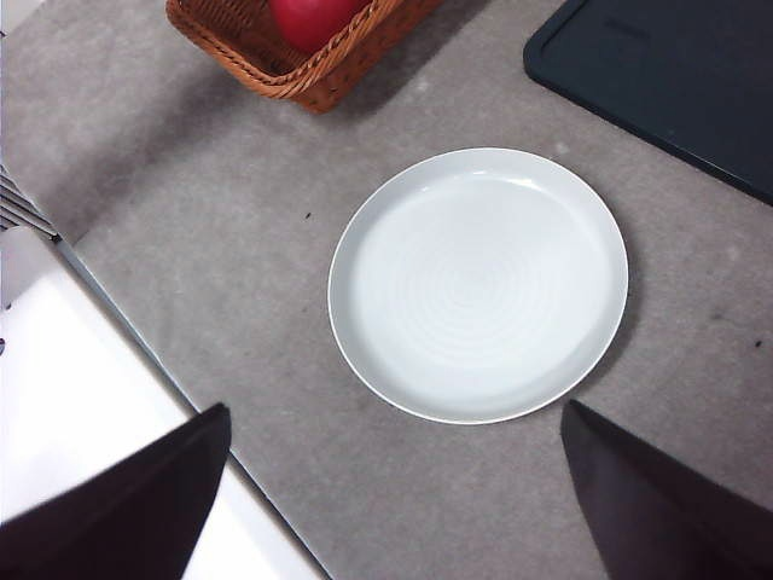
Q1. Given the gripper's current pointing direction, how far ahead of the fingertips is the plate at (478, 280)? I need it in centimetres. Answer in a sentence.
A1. Projected onto the approach axis, the distance from the fingertips to the plate at (478, 280) comes to 22.5 centimetres.

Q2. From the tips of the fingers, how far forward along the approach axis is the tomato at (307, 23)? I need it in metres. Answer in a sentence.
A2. The gripper's remaining advance to be level with the tomato at (307, 23) is 0.371 metres.

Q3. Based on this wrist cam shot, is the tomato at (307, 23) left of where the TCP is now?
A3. Yes.

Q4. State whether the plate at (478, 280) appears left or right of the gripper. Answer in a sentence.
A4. To bring the tool in line with the plate at (478, 280), nudge it right.

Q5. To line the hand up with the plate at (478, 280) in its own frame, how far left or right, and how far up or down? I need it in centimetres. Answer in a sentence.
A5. To center the plate at (478, 280) on the tool axis, the gripper moves 5.3 centimetres right and 5.1 centimetres down.

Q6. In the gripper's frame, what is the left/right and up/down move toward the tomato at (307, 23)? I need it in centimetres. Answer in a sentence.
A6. The sideways and vertical offset from the gripper's axis to the tomato at (307, 23) is 7.0 centimetres left and 11.1 centimetres up.

